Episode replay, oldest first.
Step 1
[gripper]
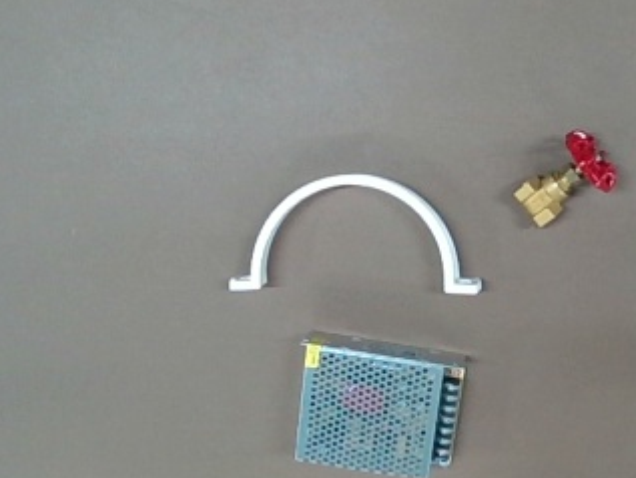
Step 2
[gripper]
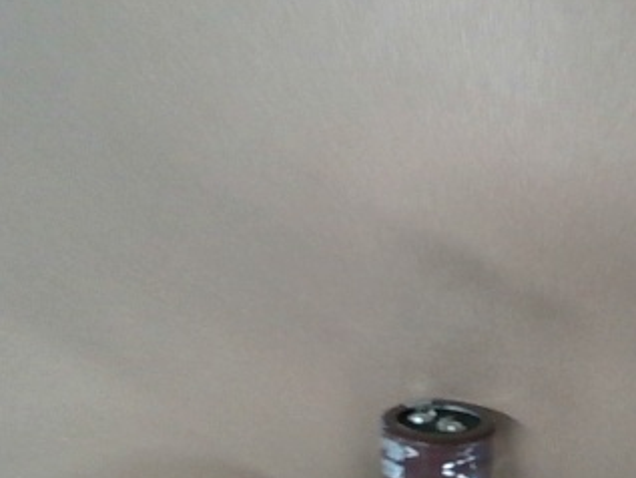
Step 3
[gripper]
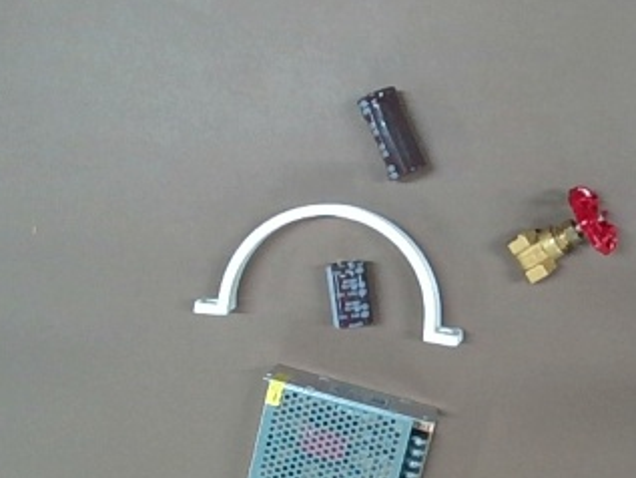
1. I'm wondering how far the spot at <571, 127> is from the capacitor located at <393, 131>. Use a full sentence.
The 3D distance between the capacitor located at <393, 131> and the spot at <571, 127> comes to 12.8 cm.
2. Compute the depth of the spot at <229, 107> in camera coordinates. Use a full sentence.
The photo places the spot at <229, 107> at a depth of 59.9 cm.
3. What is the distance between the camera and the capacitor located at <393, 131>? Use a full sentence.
From the lens, the capacitor located at <393, 131> is about 55.2 cm away.
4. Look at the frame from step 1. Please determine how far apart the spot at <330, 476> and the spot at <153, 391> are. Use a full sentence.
A string stretched from the spot at <330, 476> to the spot at <153, 391> would measure 16.8 cm.
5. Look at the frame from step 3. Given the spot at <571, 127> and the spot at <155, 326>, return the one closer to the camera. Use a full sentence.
For the spot at <571, 127> versus the spot at <155, 326>, closer to the camera is the spot at <571, 127>.
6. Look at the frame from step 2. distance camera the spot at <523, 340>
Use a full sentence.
In camera coordinates, the spot at <523, 340> has a depth of 19.5 cm.
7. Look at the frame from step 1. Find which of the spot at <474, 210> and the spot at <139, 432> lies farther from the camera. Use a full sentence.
As for the spot at <474, 210> and the spot at <139, 432>, the farther away is the spot at <139, 432>.
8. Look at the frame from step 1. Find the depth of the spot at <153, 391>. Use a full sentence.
Looking through the camera, the spot at <153, 391> is about 69.0 cm away.
